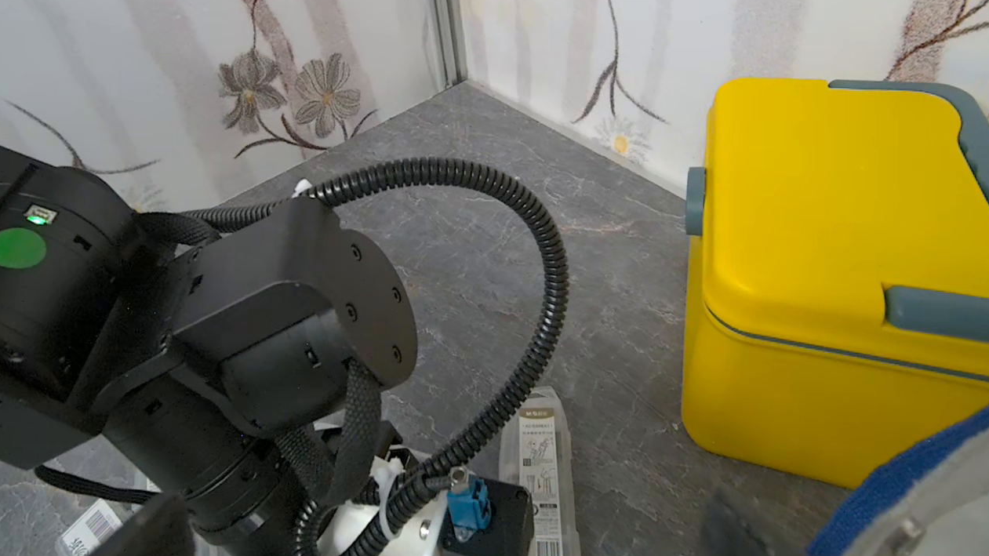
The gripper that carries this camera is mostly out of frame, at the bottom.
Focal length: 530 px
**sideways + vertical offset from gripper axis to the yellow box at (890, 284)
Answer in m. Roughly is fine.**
right by 0.22 and down by 0.05

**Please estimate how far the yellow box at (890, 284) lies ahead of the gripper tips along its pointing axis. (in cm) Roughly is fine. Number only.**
16

